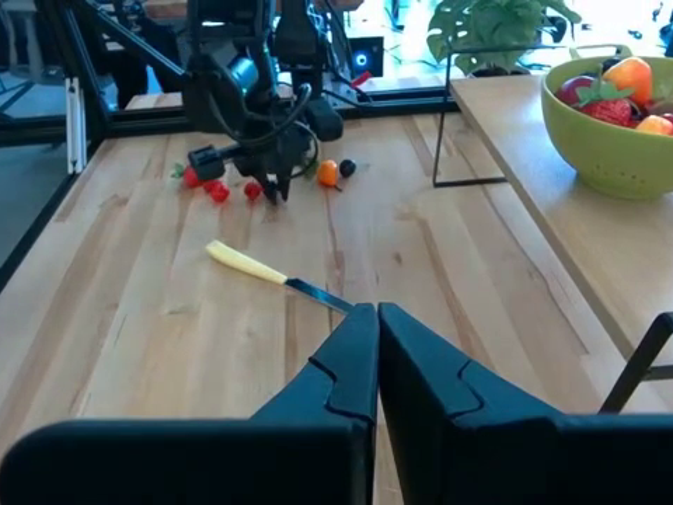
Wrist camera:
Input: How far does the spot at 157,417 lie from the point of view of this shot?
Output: 37.8 centimetres from the camera.
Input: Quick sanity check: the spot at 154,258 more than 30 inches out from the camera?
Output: no
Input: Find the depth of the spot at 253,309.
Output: 46.7 centimetres from the camera.
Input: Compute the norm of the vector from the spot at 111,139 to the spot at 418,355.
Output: roughly 83.0 centimetres
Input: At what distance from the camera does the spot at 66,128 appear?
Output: Somewhere near 71.2 centimetres.
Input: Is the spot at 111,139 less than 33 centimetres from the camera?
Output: no
